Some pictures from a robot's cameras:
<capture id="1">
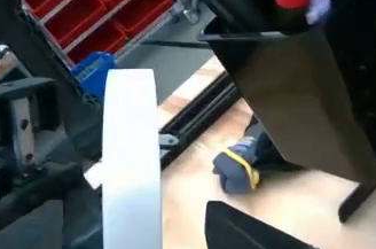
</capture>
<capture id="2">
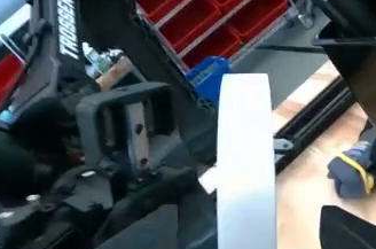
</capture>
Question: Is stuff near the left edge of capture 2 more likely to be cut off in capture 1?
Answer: Yes.

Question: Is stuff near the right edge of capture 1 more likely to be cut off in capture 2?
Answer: Yes.

